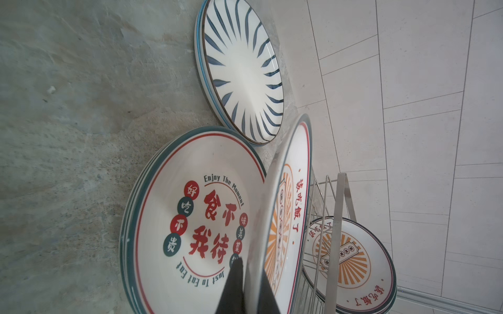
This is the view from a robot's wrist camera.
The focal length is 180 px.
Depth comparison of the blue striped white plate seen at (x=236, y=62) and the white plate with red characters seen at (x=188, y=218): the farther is the blue striped white plate.
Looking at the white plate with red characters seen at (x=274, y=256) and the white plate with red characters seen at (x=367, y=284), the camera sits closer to the white plate with red characters seen at (x=274, y=256).
